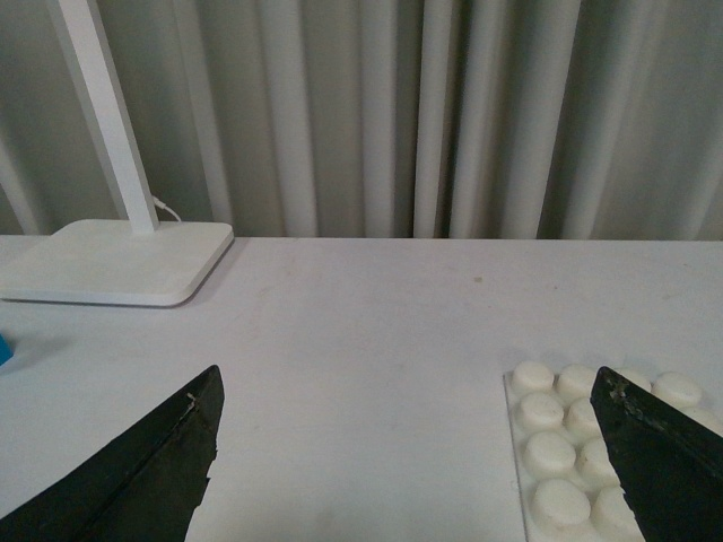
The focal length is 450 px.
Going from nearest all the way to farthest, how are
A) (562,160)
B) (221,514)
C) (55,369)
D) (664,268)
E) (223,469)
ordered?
(221,514) → (223,469) → (55,369) → (664,268) → (562,160)

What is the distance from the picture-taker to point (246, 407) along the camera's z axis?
0.317 metres

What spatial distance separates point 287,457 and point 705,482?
248 millimetres

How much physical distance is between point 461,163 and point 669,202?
0.906ft

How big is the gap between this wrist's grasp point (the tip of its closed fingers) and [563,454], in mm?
226

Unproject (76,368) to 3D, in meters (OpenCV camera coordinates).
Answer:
(-0.223, 0.072, 0.348)

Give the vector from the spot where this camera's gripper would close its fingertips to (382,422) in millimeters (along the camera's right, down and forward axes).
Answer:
(6, 77, 204)

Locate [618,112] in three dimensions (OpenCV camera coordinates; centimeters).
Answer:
(27.8, -17.8, 48.3)

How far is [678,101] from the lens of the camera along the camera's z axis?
1.649 ft

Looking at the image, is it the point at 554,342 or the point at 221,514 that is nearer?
the point at 221,514

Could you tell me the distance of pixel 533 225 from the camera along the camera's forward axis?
54.9 centimetres

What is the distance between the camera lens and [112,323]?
40.0 centimetres

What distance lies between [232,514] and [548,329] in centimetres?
28.5

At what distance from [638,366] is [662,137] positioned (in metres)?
0.326

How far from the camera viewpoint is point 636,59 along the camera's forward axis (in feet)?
1.497

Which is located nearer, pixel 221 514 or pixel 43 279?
pixel 221 514

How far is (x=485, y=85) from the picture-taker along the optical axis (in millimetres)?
474

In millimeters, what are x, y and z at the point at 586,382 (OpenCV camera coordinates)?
(162, 77, 323)

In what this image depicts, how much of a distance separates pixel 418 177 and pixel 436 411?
1.019ft

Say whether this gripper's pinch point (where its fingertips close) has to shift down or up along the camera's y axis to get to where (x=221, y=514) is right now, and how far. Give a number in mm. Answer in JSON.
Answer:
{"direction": "down", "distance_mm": 111}

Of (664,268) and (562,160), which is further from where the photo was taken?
(562,160)

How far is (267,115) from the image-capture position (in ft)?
1.749

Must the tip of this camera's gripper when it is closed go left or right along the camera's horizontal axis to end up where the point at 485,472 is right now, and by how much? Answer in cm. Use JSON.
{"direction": "right", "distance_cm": 6.7}

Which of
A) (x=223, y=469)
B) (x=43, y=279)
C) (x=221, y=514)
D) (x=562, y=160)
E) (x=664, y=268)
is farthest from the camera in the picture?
(x=562, y=160)

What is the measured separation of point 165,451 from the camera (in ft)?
0.247

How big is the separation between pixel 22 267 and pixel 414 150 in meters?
0.443

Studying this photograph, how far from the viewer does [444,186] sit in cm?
55.8
